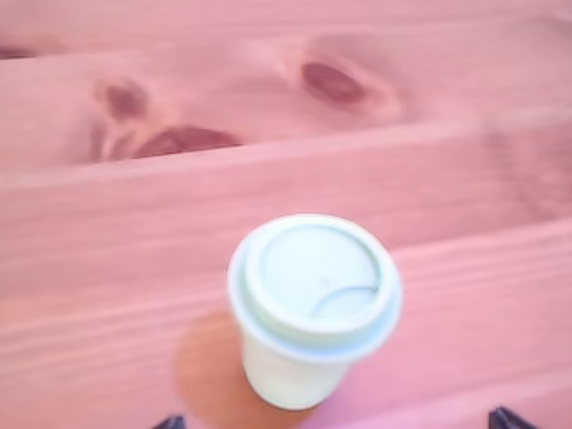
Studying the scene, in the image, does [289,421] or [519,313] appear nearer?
[289,421]

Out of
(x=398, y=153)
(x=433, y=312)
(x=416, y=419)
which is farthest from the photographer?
(x=398, y=153)

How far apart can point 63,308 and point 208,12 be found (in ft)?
0.415

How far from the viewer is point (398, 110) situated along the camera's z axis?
0.819 feet

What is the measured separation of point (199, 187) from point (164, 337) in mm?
50

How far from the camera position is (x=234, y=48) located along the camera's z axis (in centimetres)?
25.7

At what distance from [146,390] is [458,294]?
0.291ft

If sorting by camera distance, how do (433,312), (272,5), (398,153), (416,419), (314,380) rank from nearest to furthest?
(314,380)
(416,419)
(433,312)
(398,153)
(272,5)

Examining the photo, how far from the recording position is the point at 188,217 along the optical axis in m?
0.210

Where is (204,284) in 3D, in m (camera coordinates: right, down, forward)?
(-0.021, 0.018, 0.197)

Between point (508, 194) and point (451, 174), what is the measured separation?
0.018m

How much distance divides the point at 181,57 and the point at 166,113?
0.027 meters

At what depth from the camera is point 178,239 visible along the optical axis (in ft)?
0.672

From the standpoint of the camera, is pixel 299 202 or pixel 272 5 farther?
pixel 272 5

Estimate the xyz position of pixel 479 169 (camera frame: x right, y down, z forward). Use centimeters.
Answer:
(6.2, -1.4, 23.8)

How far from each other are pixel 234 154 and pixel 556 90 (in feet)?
0.396

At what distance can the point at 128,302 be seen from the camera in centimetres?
19.0

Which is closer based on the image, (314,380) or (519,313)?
(314,380)

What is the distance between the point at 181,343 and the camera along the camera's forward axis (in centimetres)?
18.5

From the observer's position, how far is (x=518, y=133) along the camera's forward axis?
0.822ft

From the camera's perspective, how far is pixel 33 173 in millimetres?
212

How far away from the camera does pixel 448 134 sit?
245 millimetres

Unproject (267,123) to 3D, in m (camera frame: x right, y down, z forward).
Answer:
(-0.006, -0.028, 0.237)
